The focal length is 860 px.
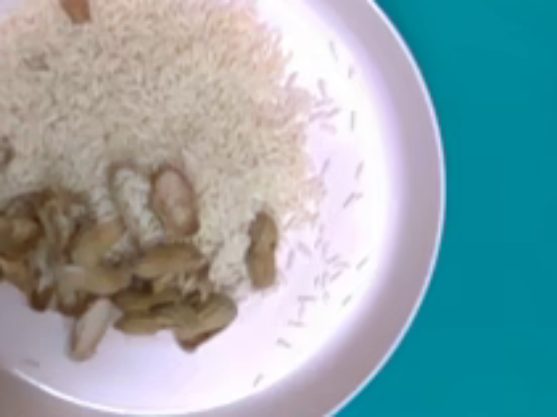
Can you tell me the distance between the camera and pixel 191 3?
277 millimetres

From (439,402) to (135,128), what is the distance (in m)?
0.155

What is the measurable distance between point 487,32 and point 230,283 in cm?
12.3

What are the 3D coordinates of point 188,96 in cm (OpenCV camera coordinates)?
(-3.0, -3.6, 27.9)

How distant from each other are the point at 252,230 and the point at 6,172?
8.4 centimetres

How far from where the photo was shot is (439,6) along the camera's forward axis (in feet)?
0.987

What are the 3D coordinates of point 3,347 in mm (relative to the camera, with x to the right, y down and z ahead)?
(-96, 48, 289)

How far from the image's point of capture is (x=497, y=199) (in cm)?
31.9

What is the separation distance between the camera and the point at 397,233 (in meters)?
0.301

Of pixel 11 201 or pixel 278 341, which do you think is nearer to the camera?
pixel 11 201

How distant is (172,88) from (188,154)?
0.022 meters

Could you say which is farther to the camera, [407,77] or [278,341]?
[278,341]

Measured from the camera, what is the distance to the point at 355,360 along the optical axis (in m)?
0.304

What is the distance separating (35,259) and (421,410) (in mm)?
154

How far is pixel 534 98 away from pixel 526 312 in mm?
78

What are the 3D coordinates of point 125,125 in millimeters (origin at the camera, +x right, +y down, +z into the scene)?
(-50, -27, 274)

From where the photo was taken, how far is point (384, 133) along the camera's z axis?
29.6 cm

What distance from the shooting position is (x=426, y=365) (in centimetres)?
32.6

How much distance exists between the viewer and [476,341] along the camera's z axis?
328 mm

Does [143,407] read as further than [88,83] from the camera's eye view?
Yes

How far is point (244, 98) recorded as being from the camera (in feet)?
0.932
